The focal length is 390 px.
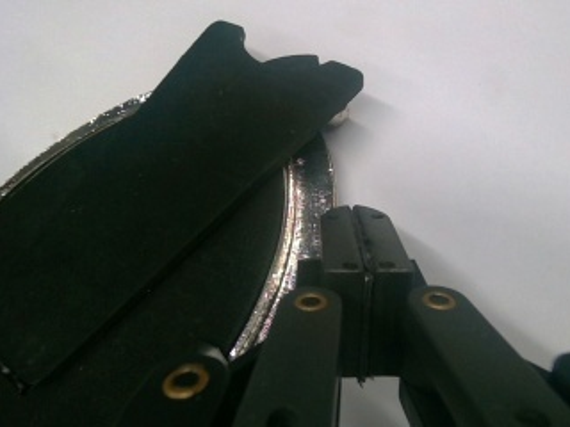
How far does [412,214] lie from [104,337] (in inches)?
3.51

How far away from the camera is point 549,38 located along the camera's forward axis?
139mm

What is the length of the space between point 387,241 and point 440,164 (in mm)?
58

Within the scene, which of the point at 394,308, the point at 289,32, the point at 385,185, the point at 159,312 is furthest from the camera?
the point at 289,32

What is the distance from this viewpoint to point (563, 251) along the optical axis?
103 mm

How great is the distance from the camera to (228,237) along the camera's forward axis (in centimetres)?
10.0

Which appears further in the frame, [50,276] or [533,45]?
[533,45]

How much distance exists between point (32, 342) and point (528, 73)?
0.17 meters

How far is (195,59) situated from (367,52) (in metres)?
0.07

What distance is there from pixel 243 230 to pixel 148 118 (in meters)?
0.06

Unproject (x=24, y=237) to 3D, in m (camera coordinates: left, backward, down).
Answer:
(0.074, -0.116, 0.007)

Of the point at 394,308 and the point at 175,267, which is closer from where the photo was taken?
the point at 394,308

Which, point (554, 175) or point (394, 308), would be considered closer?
point (394, 308)

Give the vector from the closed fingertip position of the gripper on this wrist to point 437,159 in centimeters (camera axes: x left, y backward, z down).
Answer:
(-3.2, -1.3, -2.4)

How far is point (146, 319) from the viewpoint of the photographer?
0.307 feet

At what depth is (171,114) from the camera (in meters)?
0.13

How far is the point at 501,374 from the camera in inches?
1.84

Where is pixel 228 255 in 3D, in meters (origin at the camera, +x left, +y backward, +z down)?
(0.014, -0.097, 0.010)

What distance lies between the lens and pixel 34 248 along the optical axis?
0.11 meters

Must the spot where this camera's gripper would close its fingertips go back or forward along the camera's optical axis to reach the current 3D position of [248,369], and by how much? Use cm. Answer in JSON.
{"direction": "back", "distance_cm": 5.1}

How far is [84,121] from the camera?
0.546 ft

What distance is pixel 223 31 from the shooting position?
16.8 centimetres

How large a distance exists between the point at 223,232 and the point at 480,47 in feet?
0.40

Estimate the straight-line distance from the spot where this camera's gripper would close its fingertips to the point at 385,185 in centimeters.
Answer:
2.4

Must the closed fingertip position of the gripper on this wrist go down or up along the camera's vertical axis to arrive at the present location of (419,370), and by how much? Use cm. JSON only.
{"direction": "down", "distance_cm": 1.9}

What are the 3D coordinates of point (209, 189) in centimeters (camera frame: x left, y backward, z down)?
(2.0, -10.6, -0.6)

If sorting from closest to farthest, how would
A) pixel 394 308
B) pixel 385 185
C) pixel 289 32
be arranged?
pixel 394 308 < pixel 385 185 < pixel 289 32
